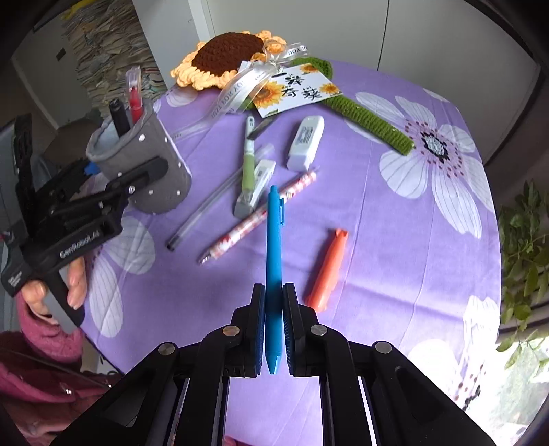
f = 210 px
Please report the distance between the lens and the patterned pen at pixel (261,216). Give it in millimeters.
177 mm.

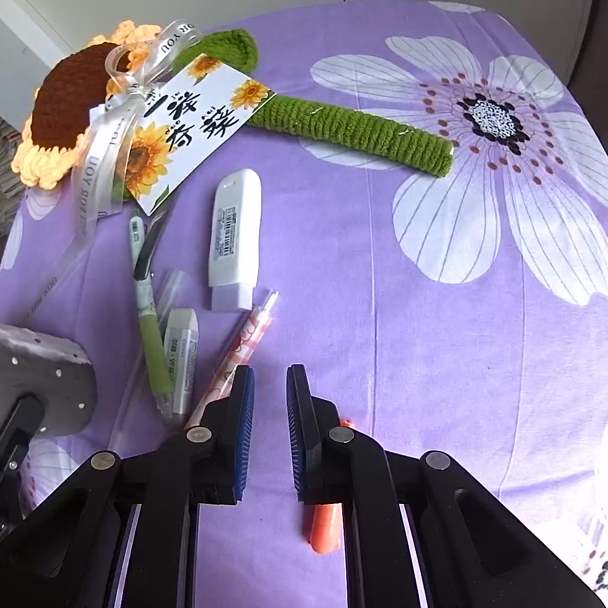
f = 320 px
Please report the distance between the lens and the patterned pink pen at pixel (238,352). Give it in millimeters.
148 mm.

